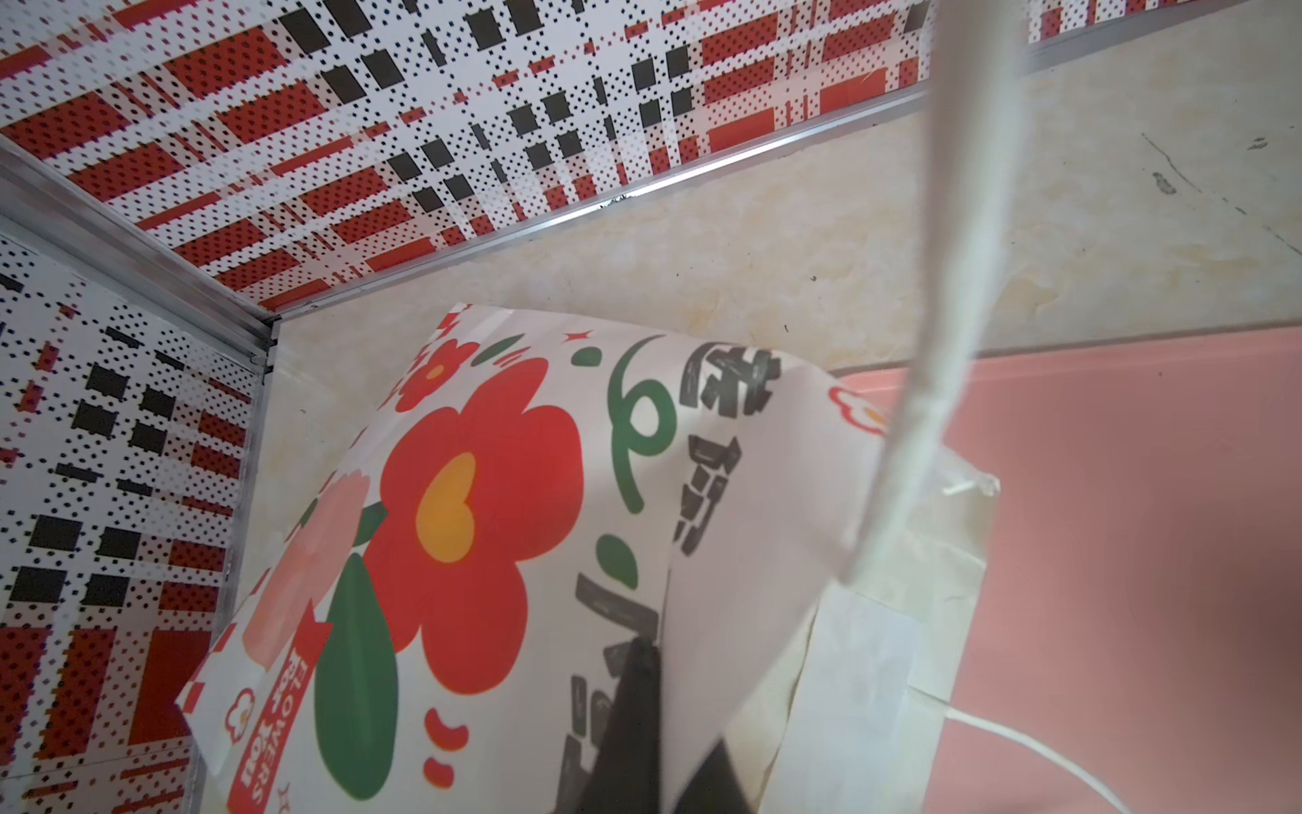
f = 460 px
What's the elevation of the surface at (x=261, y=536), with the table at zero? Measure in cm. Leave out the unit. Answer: 0.0
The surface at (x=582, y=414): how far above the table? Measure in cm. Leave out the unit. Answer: 16.8
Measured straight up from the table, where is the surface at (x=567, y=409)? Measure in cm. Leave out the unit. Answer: 16.6
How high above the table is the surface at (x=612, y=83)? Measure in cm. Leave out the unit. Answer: 6.7
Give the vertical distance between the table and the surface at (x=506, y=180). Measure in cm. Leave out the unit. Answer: 2.1
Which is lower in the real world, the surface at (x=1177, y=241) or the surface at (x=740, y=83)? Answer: surface at (x=1177, y=241)
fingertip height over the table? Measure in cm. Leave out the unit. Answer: 18.9
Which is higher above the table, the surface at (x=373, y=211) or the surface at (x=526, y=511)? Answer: surface at (x=526, y=511)
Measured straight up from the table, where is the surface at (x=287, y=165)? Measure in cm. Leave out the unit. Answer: 9.8
